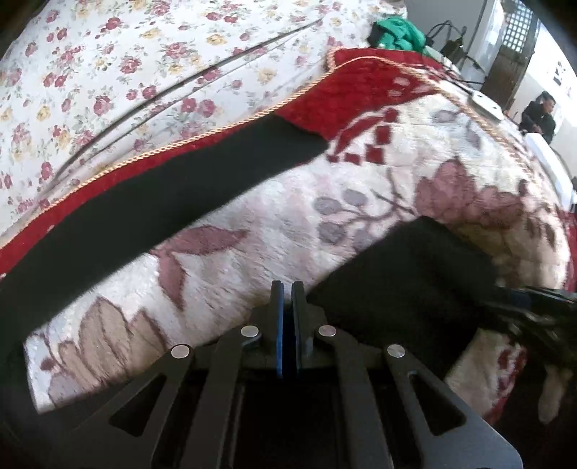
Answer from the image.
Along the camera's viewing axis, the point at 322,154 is 0.250 metres out.
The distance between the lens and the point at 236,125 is 0.276 metres.
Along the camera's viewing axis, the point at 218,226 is 0.158 metres out.
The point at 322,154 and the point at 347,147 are 0.038 metres apart.
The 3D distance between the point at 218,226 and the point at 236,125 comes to 0.190 metres.
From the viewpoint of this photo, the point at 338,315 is 0.117 metres away.
